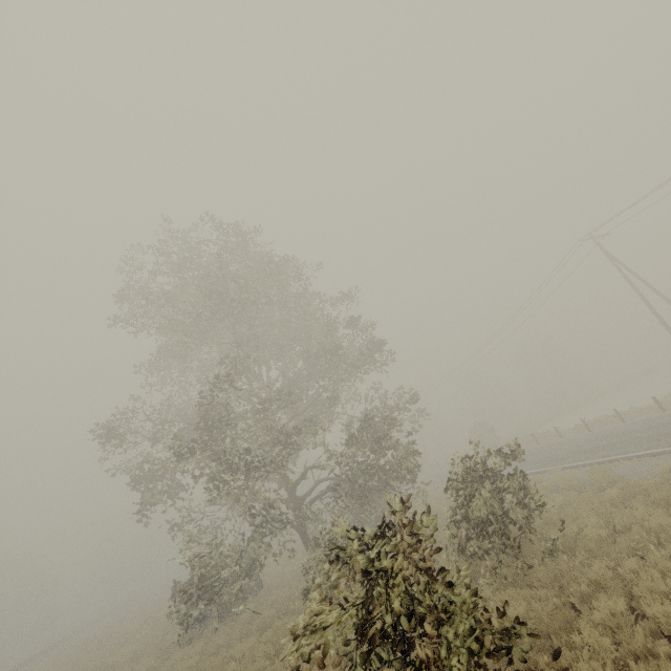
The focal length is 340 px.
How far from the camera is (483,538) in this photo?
29.1 feet

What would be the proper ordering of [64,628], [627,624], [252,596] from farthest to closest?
[64,628] → [252,596] → [627,624]

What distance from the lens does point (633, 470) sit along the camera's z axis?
1220 centimetres

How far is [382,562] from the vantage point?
13.0 feet

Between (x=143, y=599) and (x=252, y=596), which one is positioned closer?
(x=252, y=596)

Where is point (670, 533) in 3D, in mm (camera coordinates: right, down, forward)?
(6700, 3953, 6711)

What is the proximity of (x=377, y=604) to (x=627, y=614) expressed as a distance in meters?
5.06

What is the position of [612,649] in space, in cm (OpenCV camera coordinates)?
(371, 420, 448)

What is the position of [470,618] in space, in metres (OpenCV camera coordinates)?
(1.44, 3.01, 3.58)

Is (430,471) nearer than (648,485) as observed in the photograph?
No

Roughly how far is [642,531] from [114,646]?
89.8 feet

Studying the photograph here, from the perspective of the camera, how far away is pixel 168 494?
645 inches

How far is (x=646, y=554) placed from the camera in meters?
6.62

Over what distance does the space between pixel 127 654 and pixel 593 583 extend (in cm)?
2347

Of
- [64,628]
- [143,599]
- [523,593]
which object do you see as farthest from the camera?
[64,628]

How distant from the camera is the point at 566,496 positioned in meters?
12.0

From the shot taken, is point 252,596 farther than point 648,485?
Yes

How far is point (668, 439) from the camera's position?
43.1 feet

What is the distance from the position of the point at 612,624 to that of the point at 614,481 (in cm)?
874
